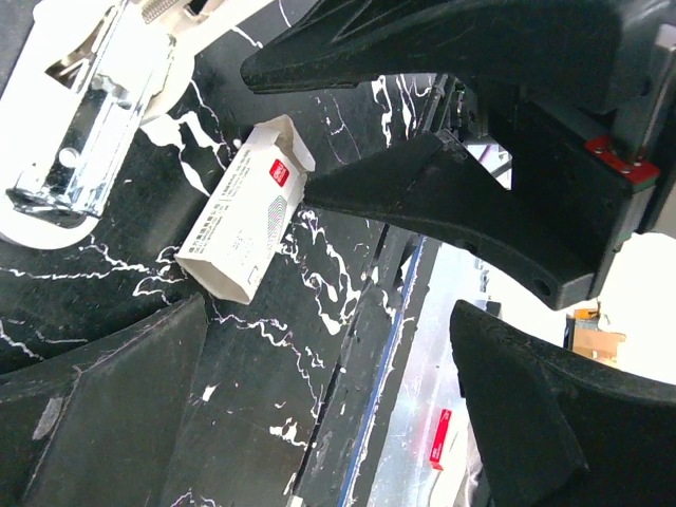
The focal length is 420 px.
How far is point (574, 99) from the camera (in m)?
0.090
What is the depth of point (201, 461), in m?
0.162
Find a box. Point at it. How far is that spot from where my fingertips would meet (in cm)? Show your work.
Where the fingertips would meet: pixel (325, 308), depth ≈ 14.9 cm
Box: pixel (240, 222), depth ≈ 14.2 cm
Forward = object depth - fingertip depth = 14.2 - 14.9 = -0.7 cm
Right of the fingertips ≈ -2.9 cm
Down from the fingertips ≈ -3.0 cm
Straight-line distance = √(forward² + right² + down²) = √((-0.7)² + (-2.9)² + (-3.0)²) = 4.2 cm
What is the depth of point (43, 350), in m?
0.108
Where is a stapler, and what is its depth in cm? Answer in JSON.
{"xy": [85, 116], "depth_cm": 9.8}
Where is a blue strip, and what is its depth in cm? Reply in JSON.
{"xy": [378, 382], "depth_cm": 32.1}
